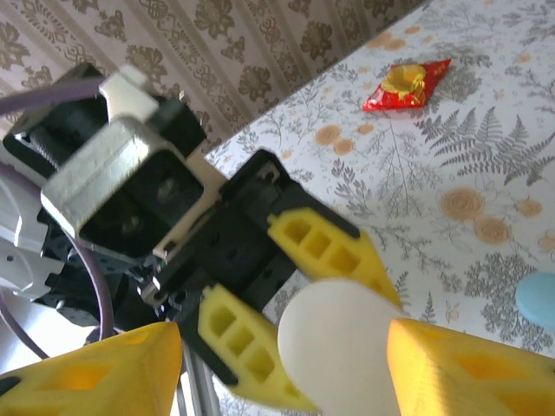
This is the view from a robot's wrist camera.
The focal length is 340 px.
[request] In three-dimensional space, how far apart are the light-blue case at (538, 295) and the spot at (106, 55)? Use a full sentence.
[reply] The Euclidean distance from the light-blue case at (538, 295) to the spot at (106, 55) measures 63 cm.
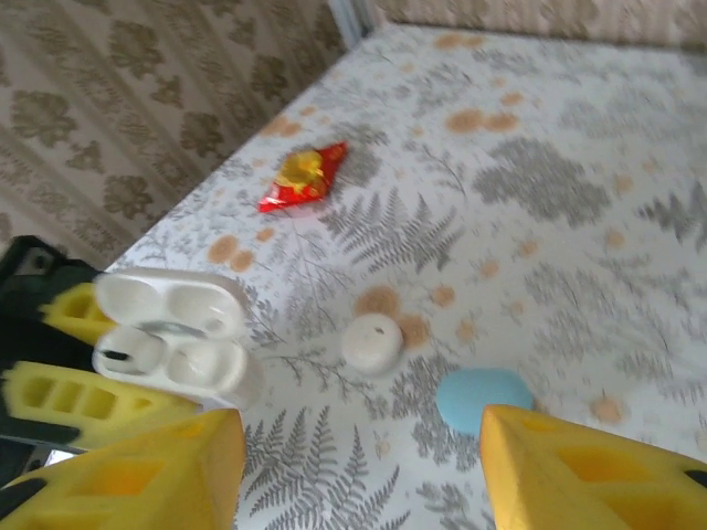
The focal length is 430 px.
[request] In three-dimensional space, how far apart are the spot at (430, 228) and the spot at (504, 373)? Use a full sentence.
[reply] The Euclidean distance from the spot at (430, 228) to the spot at (504, 373) measures 17 cm.
